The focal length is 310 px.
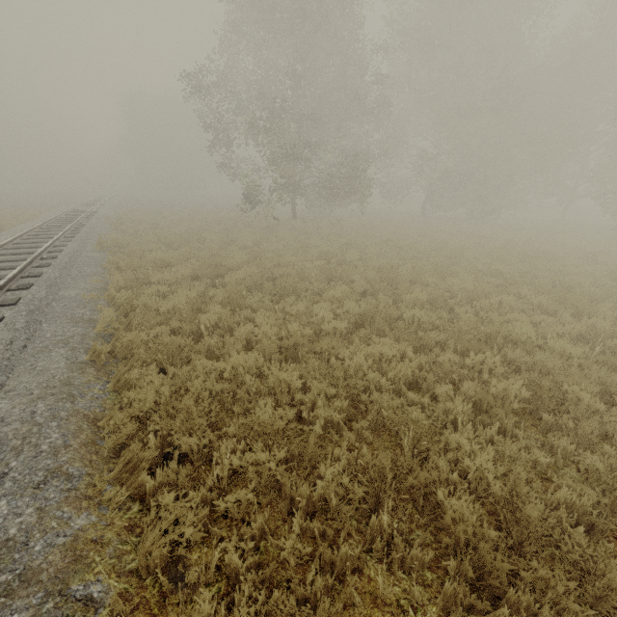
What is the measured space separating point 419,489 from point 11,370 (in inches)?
238

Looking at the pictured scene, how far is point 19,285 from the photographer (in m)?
7.84

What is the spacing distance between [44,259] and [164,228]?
10.2 m

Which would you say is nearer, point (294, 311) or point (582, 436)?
point (582, 436)

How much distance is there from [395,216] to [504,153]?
34.4 ft

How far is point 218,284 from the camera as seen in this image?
9.90 metres

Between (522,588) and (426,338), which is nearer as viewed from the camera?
(522,588)

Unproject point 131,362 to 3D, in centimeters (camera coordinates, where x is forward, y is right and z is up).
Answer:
(539, -309, -94)

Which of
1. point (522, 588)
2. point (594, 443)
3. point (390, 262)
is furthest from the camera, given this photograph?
point (390, 262)

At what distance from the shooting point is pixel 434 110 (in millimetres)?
25016

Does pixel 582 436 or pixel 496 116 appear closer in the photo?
pixel 582 436

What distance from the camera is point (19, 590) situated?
227cm

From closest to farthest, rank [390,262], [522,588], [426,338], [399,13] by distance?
1. [522,588]
2. [426,338]
3. [390,262]
4. [399,13]

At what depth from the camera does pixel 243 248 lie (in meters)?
14.9

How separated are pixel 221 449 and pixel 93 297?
20.7 ft

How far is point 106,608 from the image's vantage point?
2.39 m

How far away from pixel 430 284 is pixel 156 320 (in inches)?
331

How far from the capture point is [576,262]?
547 inches

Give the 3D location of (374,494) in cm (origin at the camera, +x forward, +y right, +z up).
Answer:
(328, 70, -197)

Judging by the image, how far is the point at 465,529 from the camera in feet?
8.70

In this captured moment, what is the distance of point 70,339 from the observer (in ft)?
18.8

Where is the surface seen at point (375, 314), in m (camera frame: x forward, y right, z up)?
(7.54, 1.64, -0.15)
